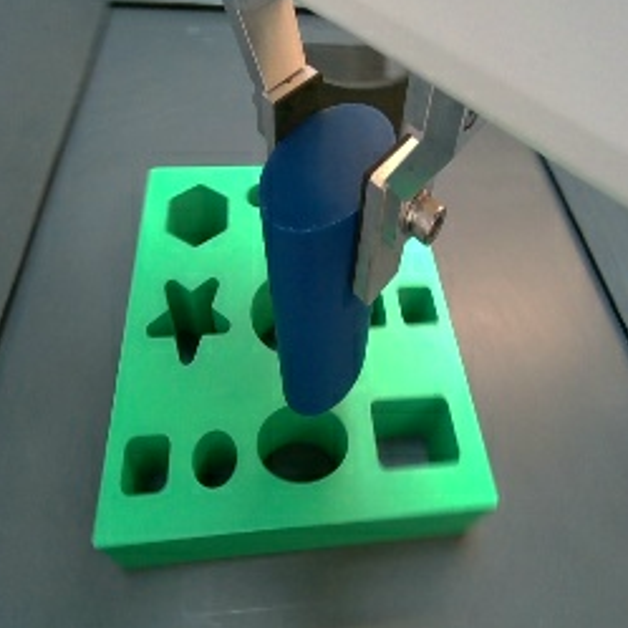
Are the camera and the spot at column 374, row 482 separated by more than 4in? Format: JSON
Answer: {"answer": true}
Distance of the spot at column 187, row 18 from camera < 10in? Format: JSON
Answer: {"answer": false}
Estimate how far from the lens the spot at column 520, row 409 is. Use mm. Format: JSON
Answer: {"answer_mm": 317}
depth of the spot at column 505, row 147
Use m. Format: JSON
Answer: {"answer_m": 0.469}
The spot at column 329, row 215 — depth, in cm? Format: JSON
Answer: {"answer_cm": 12.0}
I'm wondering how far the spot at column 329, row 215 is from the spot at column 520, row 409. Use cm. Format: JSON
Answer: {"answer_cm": 26.6}
